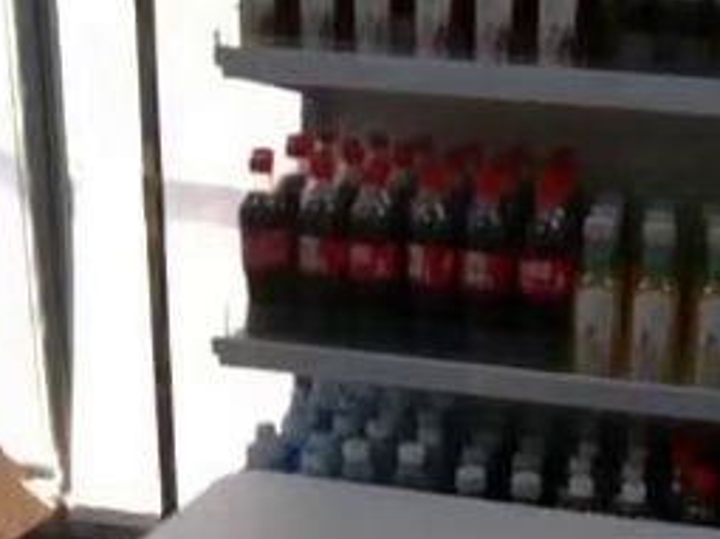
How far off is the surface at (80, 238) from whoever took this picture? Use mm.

Looks like 2090 mm.

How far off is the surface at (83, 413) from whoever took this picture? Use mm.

Looks like 2187 mm.

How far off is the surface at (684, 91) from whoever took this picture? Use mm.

Looks like 1035 mm.

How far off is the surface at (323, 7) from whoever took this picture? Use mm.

Looks like 1193 mm.

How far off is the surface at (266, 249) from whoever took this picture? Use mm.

Looks like 1231 mm.

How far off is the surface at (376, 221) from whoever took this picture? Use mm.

Looks like 1174 mm.

